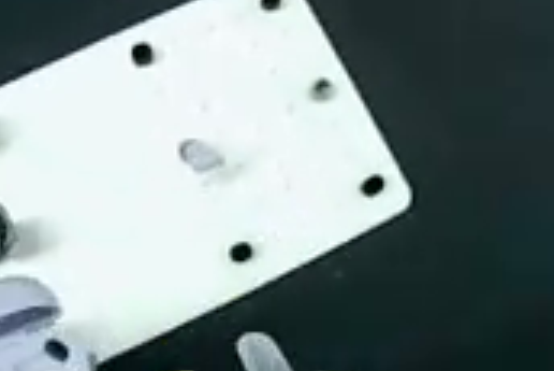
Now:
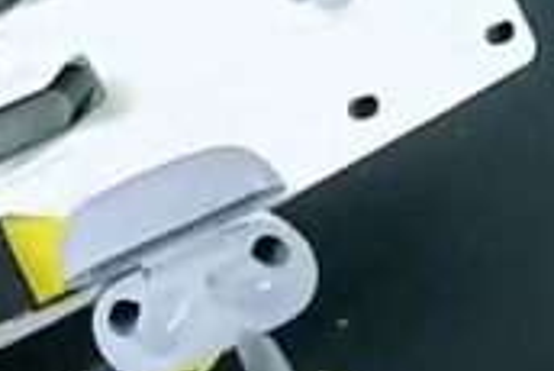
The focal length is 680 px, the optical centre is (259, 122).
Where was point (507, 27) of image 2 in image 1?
[378, 180]
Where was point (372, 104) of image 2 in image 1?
[246, 251]
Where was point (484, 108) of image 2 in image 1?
[359, 252]
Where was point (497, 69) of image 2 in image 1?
[371, 217]
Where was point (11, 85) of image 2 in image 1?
out of view
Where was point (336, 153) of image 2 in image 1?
[217, 292]
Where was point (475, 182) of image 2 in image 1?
[349, 318]
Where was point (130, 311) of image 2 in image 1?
out of view
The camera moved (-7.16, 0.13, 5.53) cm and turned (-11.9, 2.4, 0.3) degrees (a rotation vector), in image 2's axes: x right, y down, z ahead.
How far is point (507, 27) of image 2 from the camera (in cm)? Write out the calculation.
Match in image 1: (378, 180)
Lens distortion: too large to triangulate
Estimated depth ≈ 31.3 cm
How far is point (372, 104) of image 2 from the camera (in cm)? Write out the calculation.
Match in image 1: (246, 251)
Lens distortion: small
With the camera's turn undone = (246, 251) rotated by (11.9, -2.4, -0.3) degrees = (218, 108)
Parallax in x = 218 − 372 = -154 px
Pixels from centre = 218 − 259 = -41 px
Depth = (focal length × move right − pixels from centre × move ahead) / parallax = (680 × (-7.16) − (-41) × 5.53) / (-154) = (-4868.8 − (-226.73)) / (-154) = -4642.07 / (-154) = 30.1 cm
